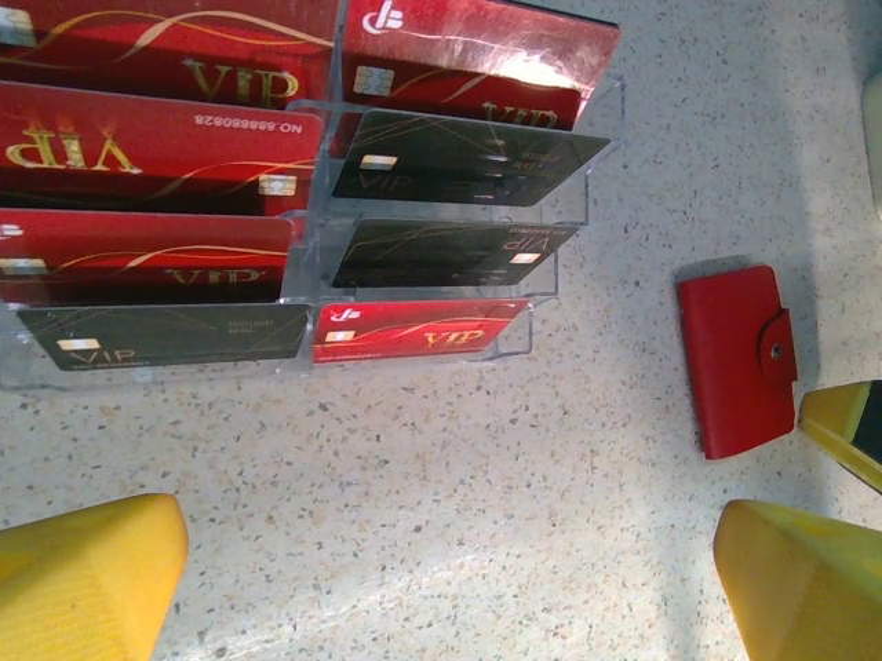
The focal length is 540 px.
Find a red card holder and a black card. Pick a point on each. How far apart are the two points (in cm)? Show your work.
Red card holder: pixel (736, 322), depth ≈ 32.1 cm
Black card: pixel (405, 157), depth ≈ 17.4 cm
Offset across the image ≈ 19.6 cm
Depth offset = 32.1 - 17.4 = 14.7 cm
Total distance = √(offset across the image² + depth offset²) = √(19.6² + 14.7²) = 24.5 cm
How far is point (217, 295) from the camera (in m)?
0.192
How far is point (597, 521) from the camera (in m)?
0.293
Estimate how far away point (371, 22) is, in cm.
14.2
